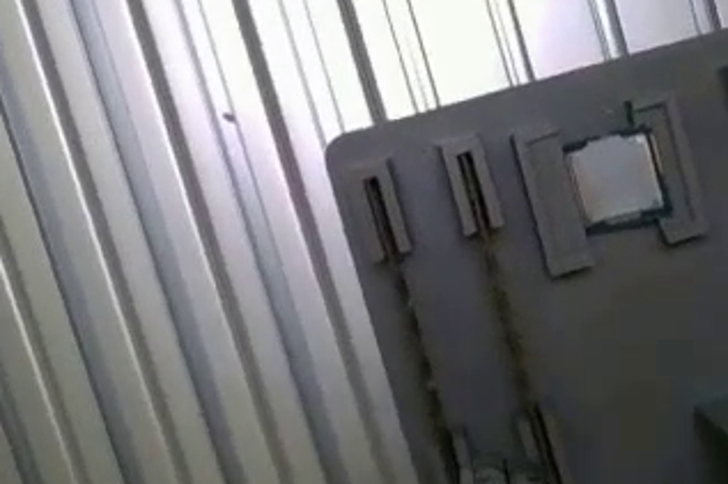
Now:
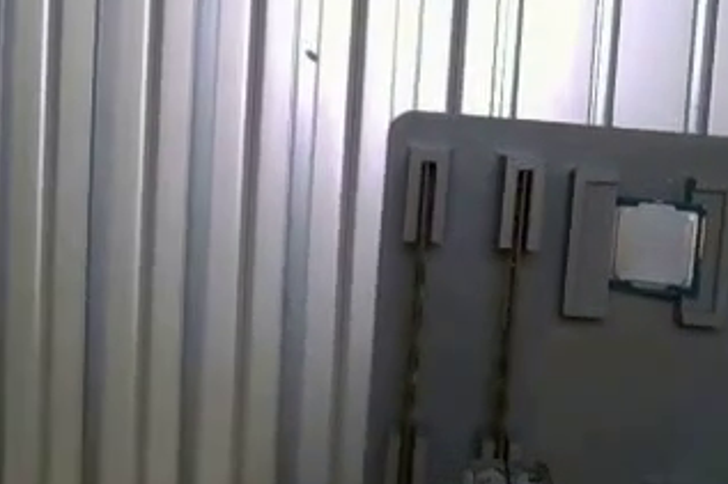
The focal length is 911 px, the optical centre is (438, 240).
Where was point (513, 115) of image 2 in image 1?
[437, 104]
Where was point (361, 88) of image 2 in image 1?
[286, 131]
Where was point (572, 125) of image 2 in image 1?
[495, 92]
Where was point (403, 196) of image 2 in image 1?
[358, 219]
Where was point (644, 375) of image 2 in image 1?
[650, 304]
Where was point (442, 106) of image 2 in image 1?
[367, 120]
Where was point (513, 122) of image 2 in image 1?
[438, 111]
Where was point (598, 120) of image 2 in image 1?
[520, 78]
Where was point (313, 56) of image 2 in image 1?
[230, 117]
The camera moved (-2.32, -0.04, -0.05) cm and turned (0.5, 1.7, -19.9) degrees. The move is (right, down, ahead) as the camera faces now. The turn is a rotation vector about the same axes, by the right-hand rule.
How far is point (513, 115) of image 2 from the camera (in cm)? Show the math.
Same point in image 1: (437, 104)
Lens distortion: small
With the camera's turn undone = (437, 104) rotated by (-0.5, -1.7, 19.9) degrees = (455, 115)
Disparity in x = 455 - 513 = -58 px
Pixels from centre = 455 - 438 = 17 px
Depth = (focal length × move right - pixels from centre × move ahead) / disparity = (911 × (-2.32) - 17 × (-0.05)) / (-58) = (-2113.52 - (-0.85)) / (-58) = -2112.67 / (-58) = 36.4 cm
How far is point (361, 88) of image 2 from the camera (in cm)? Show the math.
Same point in image 1: (286, 131)
Lens distortion: small
With the camera's turn undone = (286, 131) rotated by (-0.5, -1.7, 19.9) degrees = (304, 88)
Disparity in x = 304 - 361 = -57 px
Pixels from centre = 304 - 438 = -134 px
Depth = (focal length × move right - pixels from centre × move ahead) / disparity = (911 × (-2.32) - (-134) × (-0.05)) / (-57) = (-2113.52 - 6.7) / (-57) = -2120.22 / (-57) = 37.2 cm
